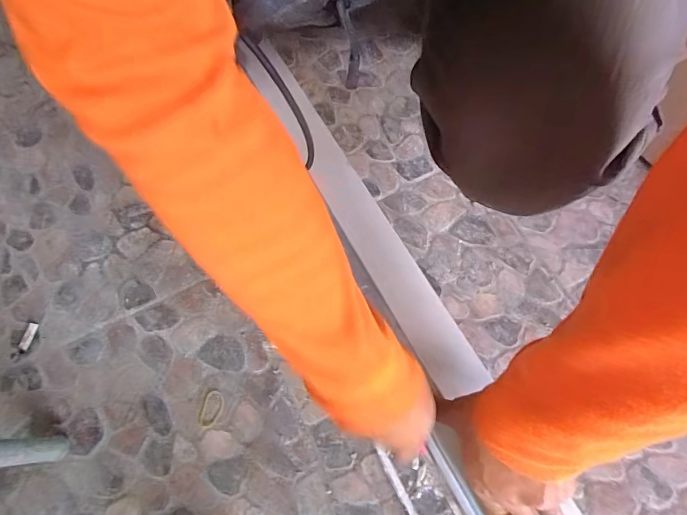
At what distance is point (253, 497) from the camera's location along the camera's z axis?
400mm

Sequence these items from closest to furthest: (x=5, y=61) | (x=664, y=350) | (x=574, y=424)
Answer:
(x=664, y=350) → (x=574, y=424) → (x=5, y=61)

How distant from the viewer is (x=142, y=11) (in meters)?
0.159

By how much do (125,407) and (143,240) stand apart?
0.642 feet

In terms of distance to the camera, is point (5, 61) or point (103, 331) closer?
point (103, 331)

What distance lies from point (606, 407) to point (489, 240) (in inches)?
11.89

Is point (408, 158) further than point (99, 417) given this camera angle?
Yes

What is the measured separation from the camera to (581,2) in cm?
22.5

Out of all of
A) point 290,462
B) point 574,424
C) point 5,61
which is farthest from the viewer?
point 5,61

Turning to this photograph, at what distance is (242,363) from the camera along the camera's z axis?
44.4cm

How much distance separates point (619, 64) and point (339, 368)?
234 millimetres

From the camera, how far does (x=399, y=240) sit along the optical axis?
0.500 metres

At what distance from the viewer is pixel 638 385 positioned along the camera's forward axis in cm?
20.2

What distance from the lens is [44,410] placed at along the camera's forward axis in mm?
420

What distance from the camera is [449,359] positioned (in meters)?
0.448

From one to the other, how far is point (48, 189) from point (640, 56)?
626 millimetres

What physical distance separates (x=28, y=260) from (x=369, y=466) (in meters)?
0.470

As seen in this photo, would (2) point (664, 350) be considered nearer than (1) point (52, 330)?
Yes

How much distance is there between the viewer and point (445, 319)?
464mm

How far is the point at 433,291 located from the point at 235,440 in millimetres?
269

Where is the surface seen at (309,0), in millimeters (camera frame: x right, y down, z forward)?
(-18, -135, 210)

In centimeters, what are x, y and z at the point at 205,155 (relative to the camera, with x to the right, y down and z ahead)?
(-6.8, -5.0, 19.4)

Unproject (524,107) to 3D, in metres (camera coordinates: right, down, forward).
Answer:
(0.104, -0.087, 0.240)
